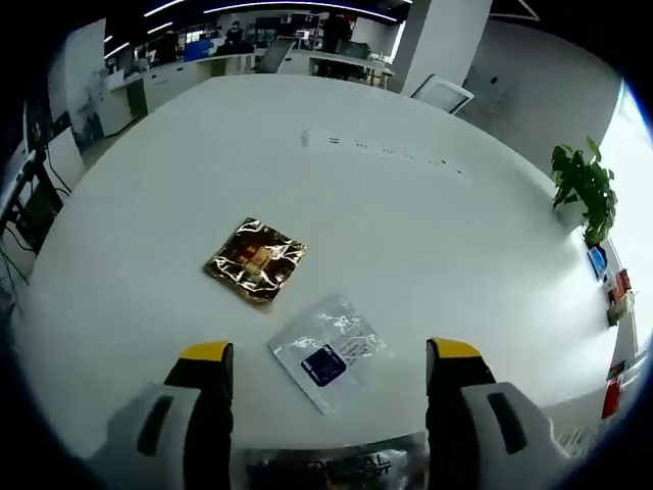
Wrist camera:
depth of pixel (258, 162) About 24.1 cm.
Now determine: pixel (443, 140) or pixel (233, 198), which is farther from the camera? Pixel (443, 140).
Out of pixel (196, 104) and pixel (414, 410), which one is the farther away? Pixel (196, 104).
